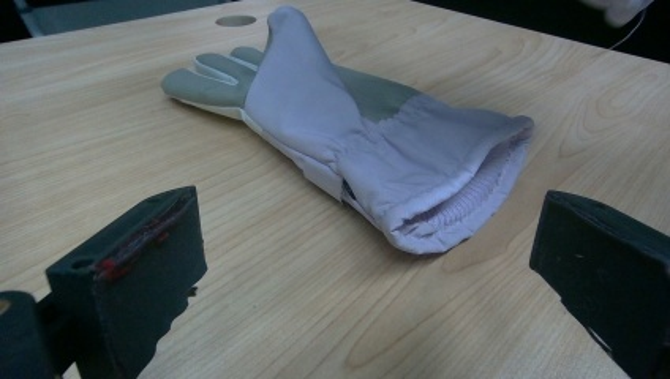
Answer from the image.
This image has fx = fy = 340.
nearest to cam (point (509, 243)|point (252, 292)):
Point (252, 292).
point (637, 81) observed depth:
30 cm.
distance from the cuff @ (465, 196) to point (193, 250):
13 cm.
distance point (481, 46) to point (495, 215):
26 cm.
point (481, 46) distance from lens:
36 cm.
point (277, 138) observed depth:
19 cm.
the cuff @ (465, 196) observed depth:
16 cm.
